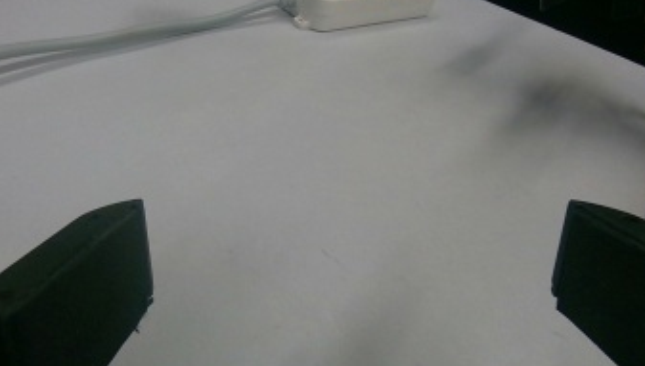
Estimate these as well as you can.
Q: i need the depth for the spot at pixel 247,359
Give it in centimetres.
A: 15.0
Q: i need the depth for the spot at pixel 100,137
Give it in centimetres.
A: 21.0
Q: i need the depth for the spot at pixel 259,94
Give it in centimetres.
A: 26.9
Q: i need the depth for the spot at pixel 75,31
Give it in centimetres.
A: 27.2
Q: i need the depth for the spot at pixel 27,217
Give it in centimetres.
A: 16.9
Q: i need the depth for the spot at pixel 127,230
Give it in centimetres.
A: 8.1
